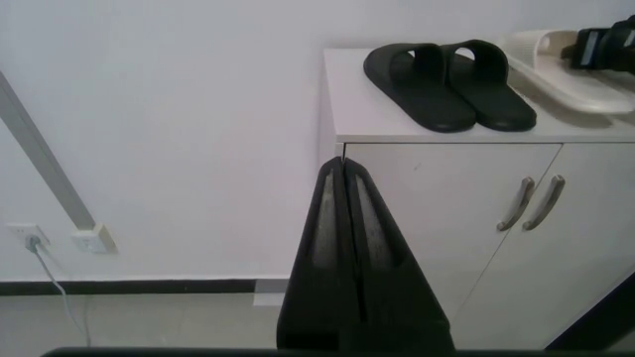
> distance camera the point at (x=143, y=215)
Tell me briefly.
The point at (x=143, y=215) is at a depth of 25.9 inches.
> i need the depth for the point at (x=426, y=85)
Tell me briefly.
The depth of the point at (x=426, y=85) is 13.3 inches.
> Quick one: depth of the point at (x=515, y=75)? Answer in a sentence.
The camera is separated from the point at (x=515, y=75) by 14.6 inches.
> Which is at less depth: the point at (x=82, y=56) or the point at (x=162, y=320)? Answer in a sentence.
Checking the point at (x=82, y=56) against the point at (x=162, y=320), the one with less depth is the point at (x=82, y=56).
